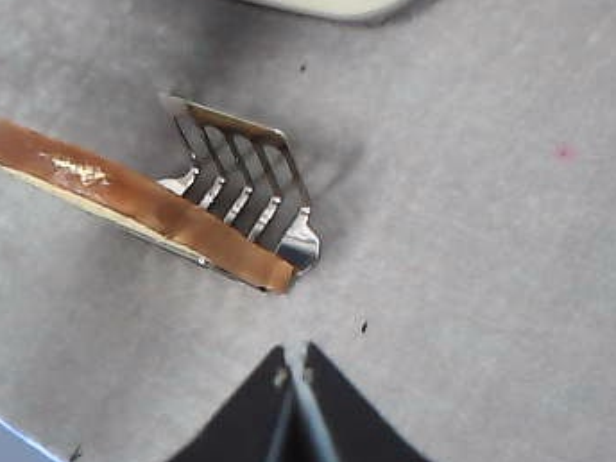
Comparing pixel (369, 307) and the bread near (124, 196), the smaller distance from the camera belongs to the bread near (124, 196).
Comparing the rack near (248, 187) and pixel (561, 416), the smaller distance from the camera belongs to pixel (561, 416).
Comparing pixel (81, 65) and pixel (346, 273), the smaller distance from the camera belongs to pixel (346, 273).
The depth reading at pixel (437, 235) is 41 cm.
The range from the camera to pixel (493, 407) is 37 cm.
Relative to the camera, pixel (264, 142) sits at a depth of 41 cm.
